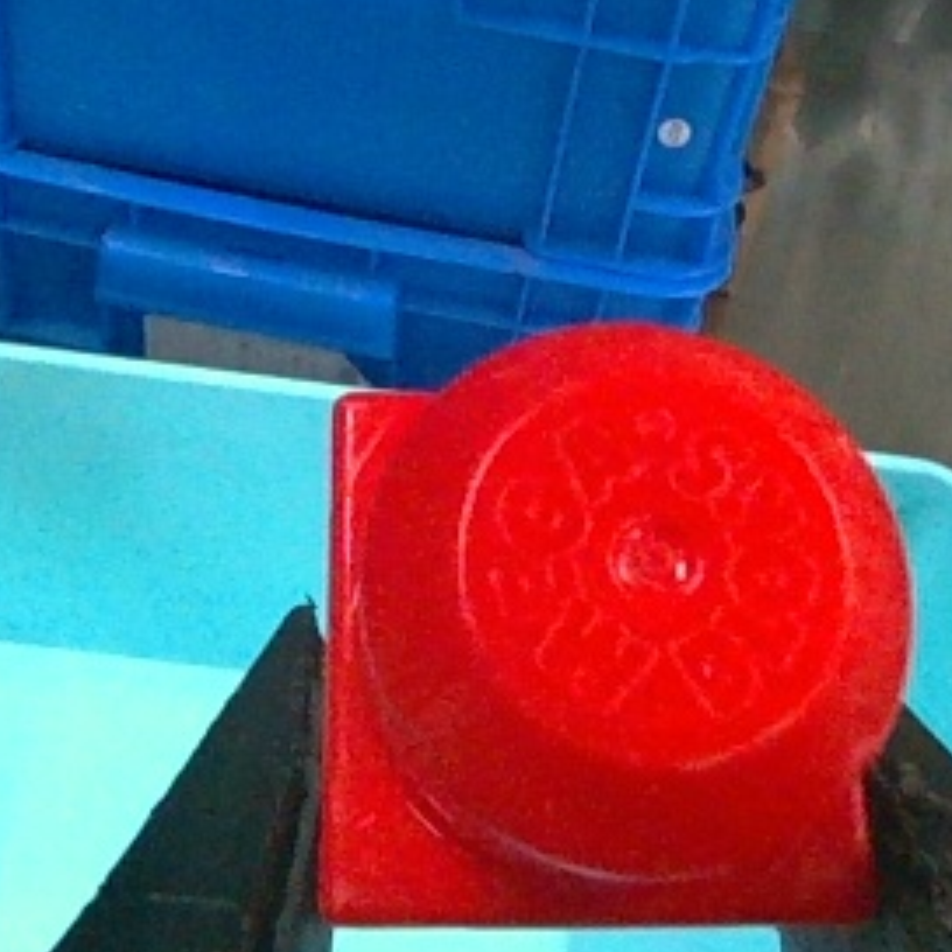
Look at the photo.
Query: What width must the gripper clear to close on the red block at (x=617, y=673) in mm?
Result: 32 millimetres
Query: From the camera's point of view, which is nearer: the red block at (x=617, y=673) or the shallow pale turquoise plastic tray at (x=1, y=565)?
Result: the red block
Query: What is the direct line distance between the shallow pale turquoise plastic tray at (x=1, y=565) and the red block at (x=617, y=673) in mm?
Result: 318 millimetres
